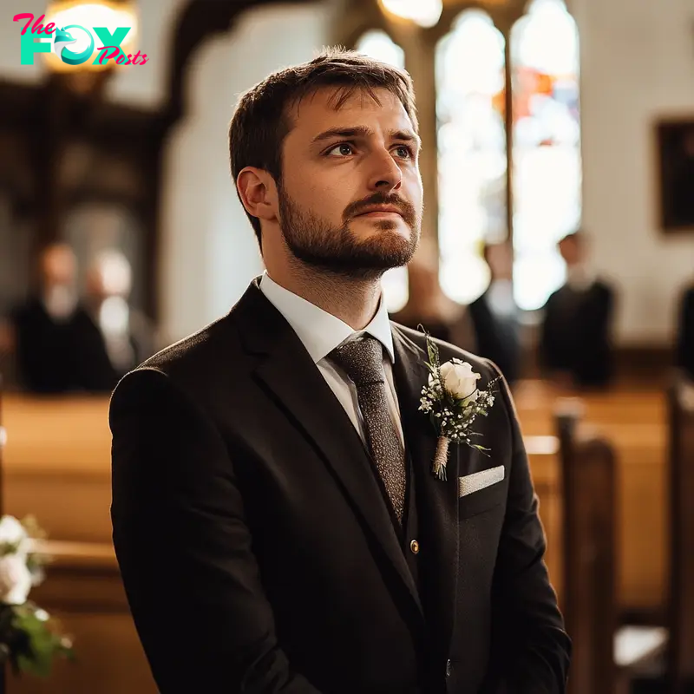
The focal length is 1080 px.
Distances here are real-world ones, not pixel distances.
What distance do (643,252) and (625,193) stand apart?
23.2 inches

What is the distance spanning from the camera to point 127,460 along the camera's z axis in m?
1.45

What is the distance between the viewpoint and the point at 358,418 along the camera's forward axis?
157 centimetres

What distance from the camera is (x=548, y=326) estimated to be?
28.1 feet

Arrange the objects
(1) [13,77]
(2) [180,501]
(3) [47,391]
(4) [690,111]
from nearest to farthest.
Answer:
(2) [180,501]
(3) [47,391]
(1) [13,77]
(4) [690,111]

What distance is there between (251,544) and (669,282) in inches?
359

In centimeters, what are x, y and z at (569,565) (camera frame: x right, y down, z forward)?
(67, 66, 326)

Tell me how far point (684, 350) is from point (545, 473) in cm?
565

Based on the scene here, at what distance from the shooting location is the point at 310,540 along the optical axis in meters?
1.43

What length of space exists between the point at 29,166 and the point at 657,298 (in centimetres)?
568

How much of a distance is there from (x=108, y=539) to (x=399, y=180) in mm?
2355

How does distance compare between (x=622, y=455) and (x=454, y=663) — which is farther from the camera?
(x=622, y=455)

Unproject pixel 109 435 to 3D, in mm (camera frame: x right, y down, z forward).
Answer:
(-990, 367, 4500)

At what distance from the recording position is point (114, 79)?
29.6ft

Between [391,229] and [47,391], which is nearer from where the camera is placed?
[391,229]

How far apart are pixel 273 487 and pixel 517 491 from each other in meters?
0.48

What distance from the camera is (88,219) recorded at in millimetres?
9211

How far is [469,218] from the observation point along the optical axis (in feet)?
36.4

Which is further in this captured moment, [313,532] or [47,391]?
[47,391]

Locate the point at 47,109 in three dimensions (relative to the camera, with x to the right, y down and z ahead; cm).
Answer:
(-237, -188, 852)

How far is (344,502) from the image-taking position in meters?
1.46

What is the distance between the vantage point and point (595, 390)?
799 centimetres

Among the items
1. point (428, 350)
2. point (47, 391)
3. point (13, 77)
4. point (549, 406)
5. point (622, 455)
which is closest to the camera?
point (428, 350)
